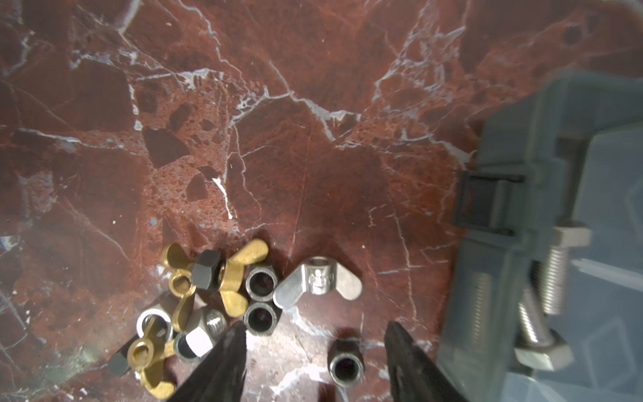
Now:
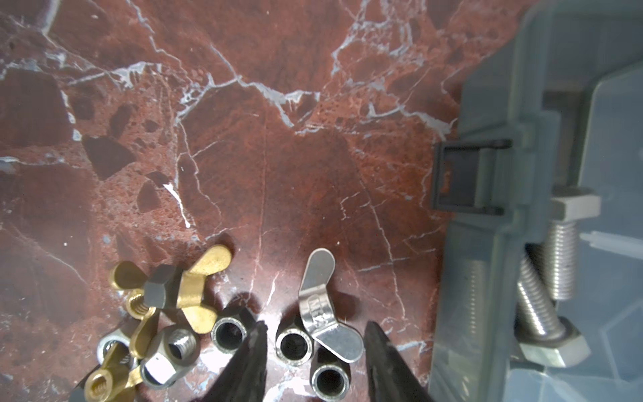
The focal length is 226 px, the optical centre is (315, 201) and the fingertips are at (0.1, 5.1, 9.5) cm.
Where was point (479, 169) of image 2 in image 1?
[496, 196]
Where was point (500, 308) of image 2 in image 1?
[506, 316]
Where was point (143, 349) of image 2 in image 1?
[182, 324]
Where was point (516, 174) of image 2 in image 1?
[528, 204]
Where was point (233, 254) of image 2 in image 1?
[269, 247]
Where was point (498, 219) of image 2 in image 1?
[510, 239]
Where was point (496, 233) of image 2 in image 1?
[507, 251]
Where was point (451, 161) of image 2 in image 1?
[473, 187]
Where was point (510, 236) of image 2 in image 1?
[518, 255]
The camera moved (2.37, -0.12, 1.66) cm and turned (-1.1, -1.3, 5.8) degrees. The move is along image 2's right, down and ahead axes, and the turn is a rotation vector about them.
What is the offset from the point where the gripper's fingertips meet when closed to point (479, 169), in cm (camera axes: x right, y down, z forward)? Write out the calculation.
Match in image 1: (496, 196)
Lens distortion: small
Without the rotation = (496, 196) rotated by (1.1, 1.3, -5.8) degrees = (503, 173)
Shift in x = 503 - 479 = 24 px
Pixels from centre = 503 - 315 = 188 px
Depth = (focal length · move right - pixels from centre · move ahead) / shift = (226 · 2.37 - 188 · 1.66) / 24 = (535.62 - 312.08) / 24 = 223.54 / 24 = 9.3 cm
Right of the camera = (x - centre x) · depth / focal length = (479 - 315) · 9.3 / 226 = 6.7 cm
Down from the camera = (y - centre y) · depth / focal length = (169 - 201) · 9.3 / 226 = -1.3 cm
From the fingertips = (right, down, depth) - fingertips = (6.7, -1.3, 9.3) - (0.1, 5.1, 9.5) = (6.6, -6.4, -0.2) cm
Between the fingers? no
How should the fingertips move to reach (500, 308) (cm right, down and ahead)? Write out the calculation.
Match in image 1: (506, 316)
Lens distortion: small
Without the rotation = (506, 316) rotated by (1.1, 1.3, -5.8) degrees = (524, 293)
Shift in x = 524 - 500 = 24 px
Pixels from centre = 524 - 315 = 209 px
Depth = (focal length · move right - pixels from centre · move ahead) / shift = (226 · 2.37 - 209 · 1.66) / 24 = (535.62 - 346.94) / 24 = 188.68 / 24 = 7.9 cm
Right of the camera ≈ 6.5 cm
Down from the camera ≈ 3.5 cm
From the fingertips = (right, down, depth) - fingertips = (6.5, 3.5, 7.9) - (0.1, 5.1, 9.5) = (6.4, -1.6, -1.6) cm
Between the fingers? no
